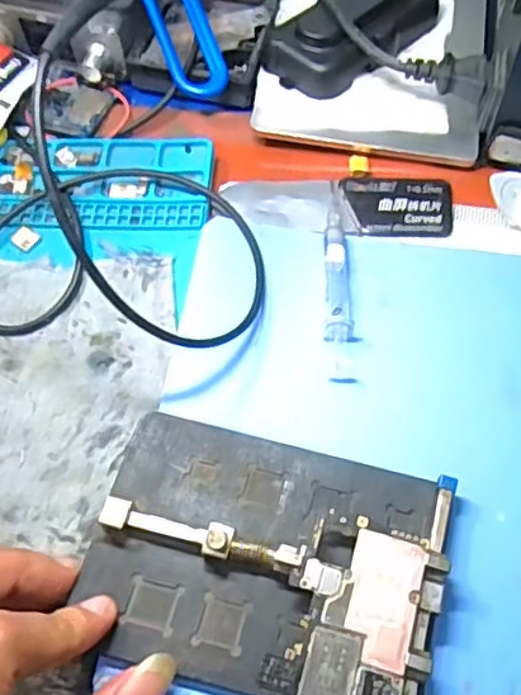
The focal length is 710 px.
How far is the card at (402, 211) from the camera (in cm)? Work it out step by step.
Opposite edges: (341, 203), (453, 206)
Physical size ≈ 5.6 cm
Size in the image = √((453 − 341)² + (206 − 203)²) = 112 px
Distance from the camera = focal length × physical size / size in the image = 710 × 5.6 / 112 = 35.5 cm
